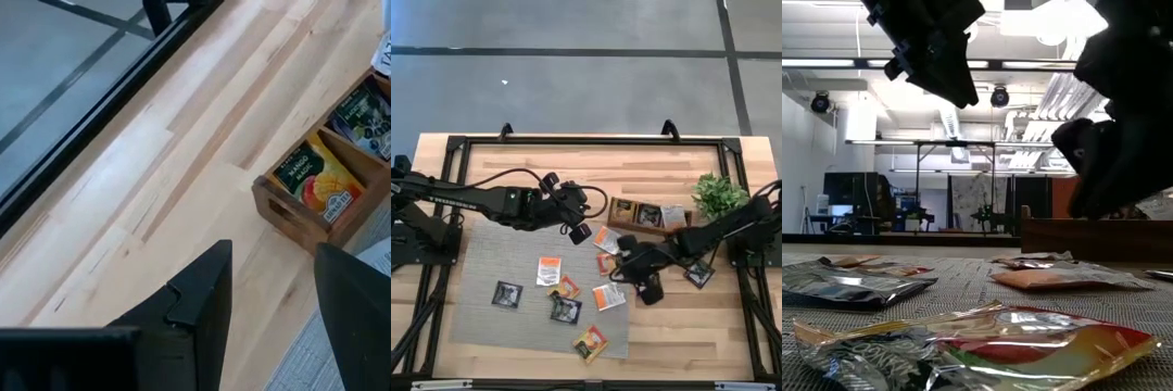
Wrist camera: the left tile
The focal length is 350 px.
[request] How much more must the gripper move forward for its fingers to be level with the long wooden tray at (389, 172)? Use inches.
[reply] 6.9 inches
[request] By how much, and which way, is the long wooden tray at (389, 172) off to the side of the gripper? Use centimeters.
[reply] right 10.2 centimeters
